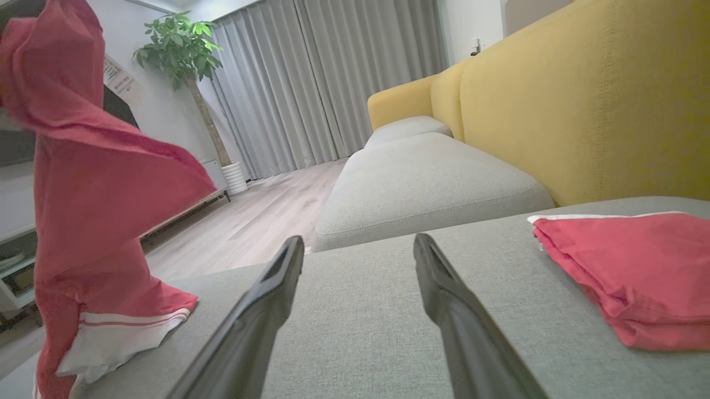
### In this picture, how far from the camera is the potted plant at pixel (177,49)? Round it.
265 cm

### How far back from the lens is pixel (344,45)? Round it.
320 cm

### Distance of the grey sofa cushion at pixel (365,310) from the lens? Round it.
29 cm

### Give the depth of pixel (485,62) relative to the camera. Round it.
97 cm

